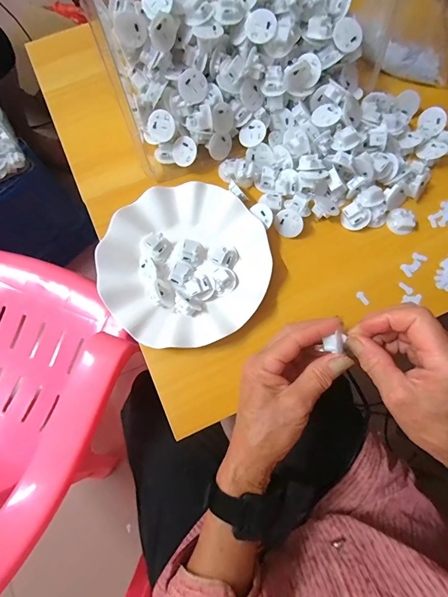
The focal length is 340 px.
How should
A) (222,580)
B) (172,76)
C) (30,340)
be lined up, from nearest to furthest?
(222,580) < (172,76) < (30,340)

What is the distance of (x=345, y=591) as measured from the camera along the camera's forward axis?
282 millimetres

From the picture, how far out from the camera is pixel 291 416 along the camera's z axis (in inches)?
10.55

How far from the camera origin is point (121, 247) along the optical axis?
0.369 meters

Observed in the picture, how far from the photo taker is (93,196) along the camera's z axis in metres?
0.407

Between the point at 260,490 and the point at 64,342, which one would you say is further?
the point at 64,342

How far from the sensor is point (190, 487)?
45.5 cm

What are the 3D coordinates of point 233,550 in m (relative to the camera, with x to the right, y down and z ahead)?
(0.008, 0.214, 0.285)

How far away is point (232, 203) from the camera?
1.253 ft

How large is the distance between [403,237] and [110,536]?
1.135 metres

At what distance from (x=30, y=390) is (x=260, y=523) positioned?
496 millimetres

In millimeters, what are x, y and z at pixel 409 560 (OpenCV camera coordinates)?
(165, 232, 298)

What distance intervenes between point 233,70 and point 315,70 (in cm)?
9.0

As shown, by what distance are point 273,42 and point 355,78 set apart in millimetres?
123

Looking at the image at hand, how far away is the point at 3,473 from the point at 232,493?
443 millimetres

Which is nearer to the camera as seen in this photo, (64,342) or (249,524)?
(249,524)

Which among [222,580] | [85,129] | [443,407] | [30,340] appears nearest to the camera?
[443,407]

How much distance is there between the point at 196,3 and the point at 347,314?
0.361 meters

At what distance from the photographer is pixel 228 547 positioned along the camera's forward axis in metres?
0.283

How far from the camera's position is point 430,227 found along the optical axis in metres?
0.397

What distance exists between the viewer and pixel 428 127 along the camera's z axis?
426mm

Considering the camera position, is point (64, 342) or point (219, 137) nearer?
point (219, 137)

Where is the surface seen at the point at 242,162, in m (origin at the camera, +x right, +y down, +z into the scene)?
(0.022, -0.161, 0.396)
